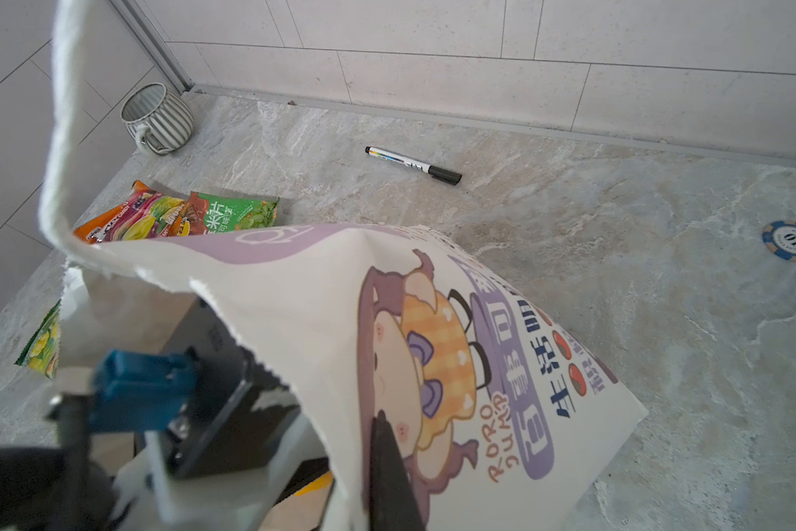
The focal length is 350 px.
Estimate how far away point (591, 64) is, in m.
0.39
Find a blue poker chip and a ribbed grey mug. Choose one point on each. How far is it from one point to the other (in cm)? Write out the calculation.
Blue poker chip: at (786, 238), depth ≈ 32.5 cm
Ribbed grey mug: at (155, 114), depth ≈ 55.9 cm
Offset in the image plane ≈ 74.8 cm
Depth offset = 55.9 − 32.5 = 23.4 cm
Straight-line distance = √(offset in the image plane² + depth offset²) = √(74.8² + 23.4²) = 78.4 cm
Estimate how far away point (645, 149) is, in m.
0.40
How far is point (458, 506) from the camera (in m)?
0.11
